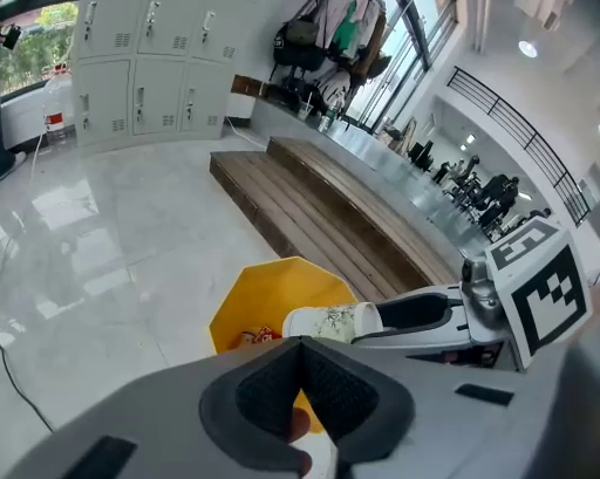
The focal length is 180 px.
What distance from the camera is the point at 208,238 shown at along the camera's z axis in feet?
1.888

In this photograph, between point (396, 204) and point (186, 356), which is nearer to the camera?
point (186, 356)

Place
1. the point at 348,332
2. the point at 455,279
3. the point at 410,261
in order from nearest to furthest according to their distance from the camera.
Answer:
the point at 348,332 < the point at 410,261 < the point at 455,279

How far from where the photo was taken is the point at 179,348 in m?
0.327

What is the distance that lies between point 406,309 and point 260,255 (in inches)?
20.39

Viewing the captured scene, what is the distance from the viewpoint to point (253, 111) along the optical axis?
1.481 m

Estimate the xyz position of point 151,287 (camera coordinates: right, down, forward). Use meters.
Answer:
(-0.407, 0.127, 0.386)

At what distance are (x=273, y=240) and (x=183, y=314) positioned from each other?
38.5 centimetres

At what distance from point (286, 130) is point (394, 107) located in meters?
4.881

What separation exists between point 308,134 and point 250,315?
1269mm

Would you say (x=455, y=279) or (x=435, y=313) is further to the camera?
(x=455, y=279)

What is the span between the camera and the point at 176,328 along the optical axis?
0.353m

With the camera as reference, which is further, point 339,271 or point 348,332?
point 339,271

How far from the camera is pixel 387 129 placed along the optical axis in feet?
14.125

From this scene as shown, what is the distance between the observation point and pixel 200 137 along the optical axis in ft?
3.476

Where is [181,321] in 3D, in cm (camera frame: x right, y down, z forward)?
(-30.4, 20.6, 36.9)

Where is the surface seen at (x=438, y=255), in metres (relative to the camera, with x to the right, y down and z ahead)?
(0.772, 0.081, 0.837)

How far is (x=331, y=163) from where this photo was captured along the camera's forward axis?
41.00 inches

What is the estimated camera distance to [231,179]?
716mm

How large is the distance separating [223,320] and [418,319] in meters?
0.253

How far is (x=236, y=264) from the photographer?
555mm

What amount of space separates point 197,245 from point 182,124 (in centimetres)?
93.1

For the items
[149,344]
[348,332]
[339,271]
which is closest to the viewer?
[348,332]
